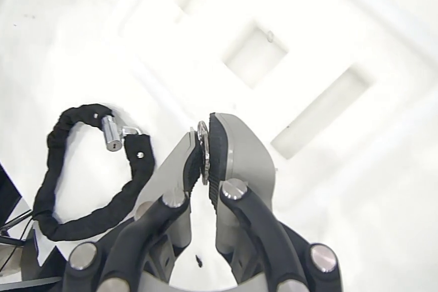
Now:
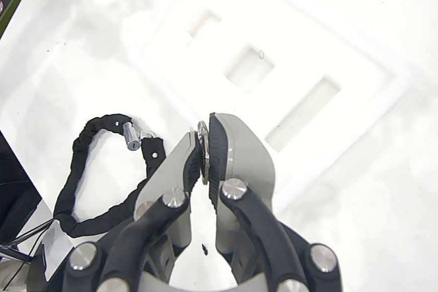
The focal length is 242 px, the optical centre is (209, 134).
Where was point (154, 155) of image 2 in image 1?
[140, 154]
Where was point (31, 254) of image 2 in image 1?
[22, 238]
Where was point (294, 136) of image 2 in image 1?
[308, 142]
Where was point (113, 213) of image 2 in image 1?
[95, 216]
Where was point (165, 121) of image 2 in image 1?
[152, 114]
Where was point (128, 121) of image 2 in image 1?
[108, 115]
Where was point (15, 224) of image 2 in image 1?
[2, 212]
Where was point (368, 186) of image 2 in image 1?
[392, 202]
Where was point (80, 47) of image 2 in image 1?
[51, 21]
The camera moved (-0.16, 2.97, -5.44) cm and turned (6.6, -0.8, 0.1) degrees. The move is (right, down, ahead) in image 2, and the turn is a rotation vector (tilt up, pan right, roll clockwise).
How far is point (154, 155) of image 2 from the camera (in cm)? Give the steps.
In image 1: (140, 154)
Lens distortion: small
Corrected for the turn = (140, 154) rotated by (-6.6, 0.8, -0.1) degrees = (143, 182)
Disparity in y = 182 − 155 = 27 px
Pixels from centre = 182 − 134 = 48 px
Depth = (focal length × move down − pixels from centre × move ahead) / disparity = (242 × 2.97 − 48 × (-5.44)) / 27 = (718.74 − (-261.12)) / 27 = 979.86 / 27 = 36.3 cm
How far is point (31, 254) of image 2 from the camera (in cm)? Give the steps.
In image 1: (22, 238)
Lens distortion: small
Corrected for the turn = (22, 238) rotated by (-6.6, 0.8, -0.1) degrees = (17, 272)
Disparity in y = 272 − 254 = 18 px
Pixels from centre = 272 − 134 = 138 px
Depth = (focal length × move down − pixels from centre × move ahead) / disparity = (242 × 2.97 − 138 × (-5.44)) / 18 = (718.74 − (-750.72)) / 18 = 1469.46 / 18 = 81.6 cm
